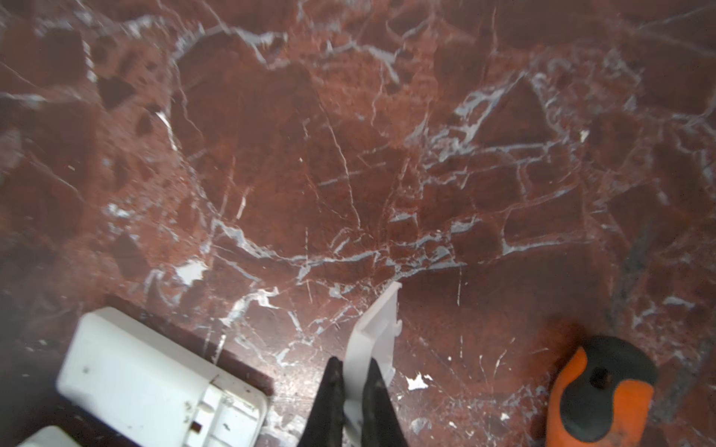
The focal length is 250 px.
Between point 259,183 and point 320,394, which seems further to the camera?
point 259,183

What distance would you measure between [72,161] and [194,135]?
93mm

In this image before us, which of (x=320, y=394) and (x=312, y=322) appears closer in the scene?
(x=320, y=394)

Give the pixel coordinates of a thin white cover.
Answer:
(377, 325)

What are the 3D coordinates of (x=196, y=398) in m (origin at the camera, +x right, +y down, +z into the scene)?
(-0.087, 0.093, 0.144)

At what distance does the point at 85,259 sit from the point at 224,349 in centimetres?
11.6

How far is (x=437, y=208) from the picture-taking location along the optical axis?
0.152 metres

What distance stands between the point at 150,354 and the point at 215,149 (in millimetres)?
125

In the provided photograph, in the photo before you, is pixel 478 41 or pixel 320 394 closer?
pixel 320 394

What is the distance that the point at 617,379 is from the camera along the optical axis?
0.393 feet

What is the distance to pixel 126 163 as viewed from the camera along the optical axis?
0.174 meters

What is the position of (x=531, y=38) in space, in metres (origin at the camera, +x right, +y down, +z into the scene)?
(0.108, -0.104, 0.149)

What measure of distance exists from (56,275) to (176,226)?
97 millimetres

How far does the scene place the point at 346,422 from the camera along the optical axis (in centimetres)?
7.5

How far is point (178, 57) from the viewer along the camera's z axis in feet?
0.563

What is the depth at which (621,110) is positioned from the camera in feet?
0.470

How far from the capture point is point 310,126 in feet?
0.529

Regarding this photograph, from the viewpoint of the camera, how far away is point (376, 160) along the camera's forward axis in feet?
0.513
